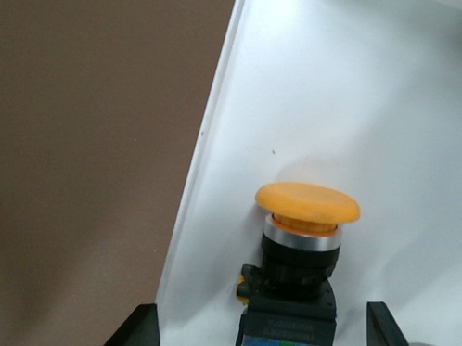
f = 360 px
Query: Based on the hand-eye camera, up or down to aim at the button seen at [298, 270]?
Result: up
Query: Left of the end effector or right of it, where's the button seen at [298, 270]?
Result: right
